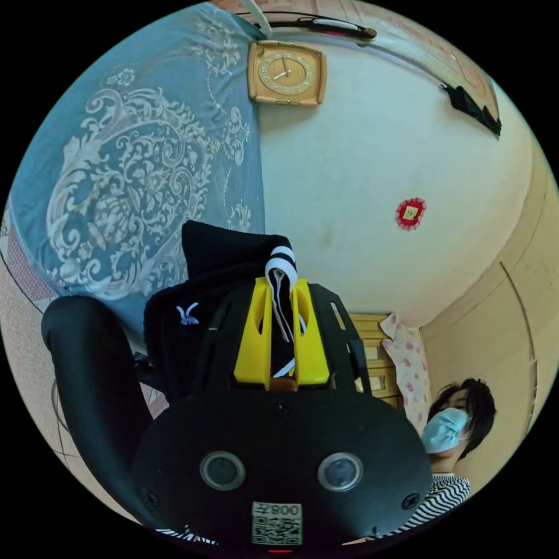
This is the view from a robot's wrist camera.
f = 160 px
In the comparison between point (x=416, y=217) and point (x=374, y=266), the closer to the camera is point (x=416, y=217).
In the comparison between point (x=414, y=292) and point (x=302, y=236), the closer to the camera is point (x=302, y=236).
In the comparison between point (x=307, y=263) and point (x=378, y=190), the closer to the camera is point (x=378, y=190).
Point (x=302, y=236) and point (x=343, y=218) sit about 0.5 meters from each other.
The distance from the camera to point (x=343, y=218) is 1.7 meters.
